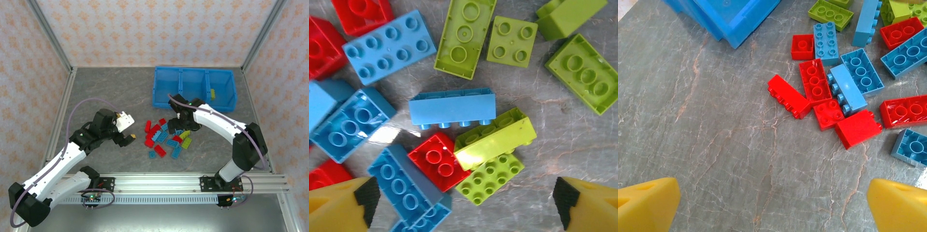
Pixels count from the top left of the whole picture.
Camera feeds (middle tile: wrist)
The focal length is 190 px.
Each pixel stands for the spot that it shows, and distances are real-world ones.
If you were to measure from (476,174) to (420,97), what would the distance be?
88 millimetres

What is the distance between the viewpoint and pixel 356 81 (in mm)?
164

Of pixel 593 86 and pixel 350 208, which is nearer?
pixel 350 208

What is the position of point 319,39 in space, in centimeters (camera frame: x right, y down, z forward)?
(-10.6, -5.4, 13.5)

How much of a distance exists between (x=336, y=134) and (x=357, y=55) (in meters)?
0.071

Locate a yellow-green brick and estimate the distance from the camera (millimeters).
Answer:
(495, 138), 145 millimeters

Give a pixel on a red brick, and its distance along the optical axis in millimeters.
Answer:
(437, 162), 162 millimeters

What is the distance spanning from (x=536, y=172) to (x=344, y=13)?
0.210 m

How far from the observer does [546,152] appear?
0.601 feet

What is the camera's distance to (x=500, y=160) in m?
0.172

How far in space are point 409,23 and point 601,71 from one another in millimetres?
155

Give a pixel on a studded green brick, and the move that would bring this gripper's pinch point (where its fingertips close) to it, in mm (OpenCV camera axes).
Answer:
[490, 179], offset (23, 27, 87)

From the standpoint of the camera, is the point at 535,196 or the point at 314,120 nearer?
the point at 314,120

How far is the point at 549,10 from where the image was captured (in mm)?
128

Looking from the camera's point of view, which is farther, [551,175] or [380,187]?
[551,175]

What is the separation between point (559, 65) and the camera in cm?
15.1

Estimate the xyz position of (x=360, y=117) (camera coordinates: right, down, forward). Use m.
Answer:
(-0.085, 0.003, 0.150)

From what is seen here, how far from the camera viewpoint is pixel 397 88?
16.6 cm

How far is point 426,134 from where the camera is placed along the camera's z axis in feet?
0.583

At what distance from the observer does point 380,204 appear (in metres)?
0.202
